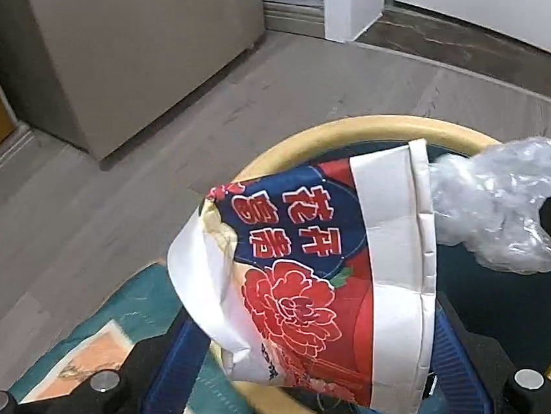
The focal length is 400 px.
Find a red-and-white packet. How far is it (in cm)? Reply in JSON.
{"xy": [306, 270], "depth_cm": 10.6}
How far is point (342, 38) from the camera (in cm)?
98.3
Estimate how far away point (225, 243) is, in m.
0.105
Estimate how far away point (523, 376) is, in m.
0.072
